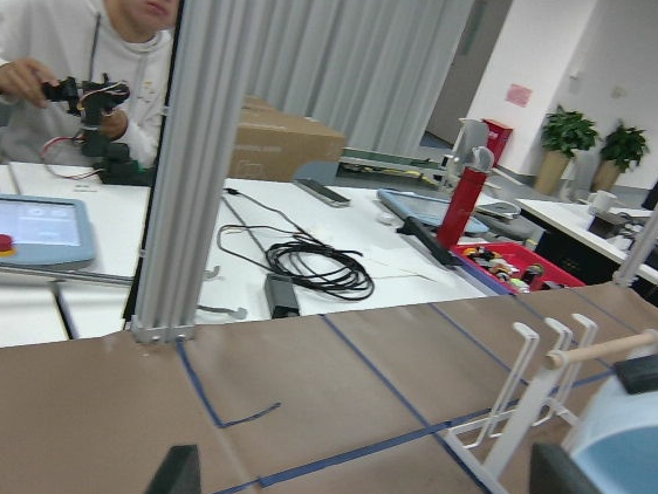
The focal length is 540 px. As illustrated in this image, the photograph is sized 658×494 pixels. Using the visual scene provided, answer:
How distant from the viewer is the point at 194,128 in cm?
51.4

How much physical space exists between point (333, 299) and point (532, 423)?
1.675 ft

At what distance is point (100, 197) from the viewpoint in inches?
43.10

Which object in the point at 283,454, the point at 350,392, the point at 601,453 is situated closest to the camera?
the point at 601,453

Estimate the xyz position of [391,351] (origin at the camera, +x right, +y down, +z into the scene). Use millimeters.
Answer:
(89, 149, 768)

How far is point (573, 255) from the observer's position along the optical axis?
6.906 feet

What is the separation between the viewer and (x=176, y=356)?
617 millimetres

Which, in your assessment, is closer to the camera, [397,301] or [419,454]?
[419,454]

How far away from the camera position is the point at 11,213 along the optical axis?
869mm

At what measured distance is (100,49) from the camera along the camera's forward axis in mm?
1387

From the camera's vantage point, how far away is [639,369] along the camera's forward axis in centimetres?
29.7

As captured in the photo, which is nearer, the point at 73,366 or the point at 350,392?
the point at 73,366

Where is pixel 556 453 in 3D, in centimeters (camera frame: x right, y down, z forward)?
(5.7, 5.2, 13.5)

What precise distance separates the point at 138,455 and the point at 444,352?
1.567ft

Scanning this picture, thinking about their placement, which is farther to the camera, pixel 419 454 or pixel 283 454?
pixel 419 454

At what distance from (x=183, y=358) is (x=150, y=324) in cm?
5.4

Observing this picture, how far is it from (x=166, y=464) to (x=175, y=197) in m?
0.43

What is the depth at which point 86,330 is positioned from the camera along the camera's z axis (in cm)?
72.6

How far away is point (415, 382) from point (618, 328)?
0.62m

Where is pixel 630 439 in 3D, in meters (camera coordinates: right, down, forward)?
(0.148, 0.094, 0.263)

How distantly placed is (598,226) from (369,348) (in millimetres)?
1718

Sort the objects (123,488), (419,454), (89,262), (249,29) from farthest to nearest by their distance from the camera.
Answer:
1. (89,262)
2. (419,454)
3. (249,29)
4. (123,488)

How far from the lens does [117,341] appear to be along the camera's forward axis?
1.991 feet
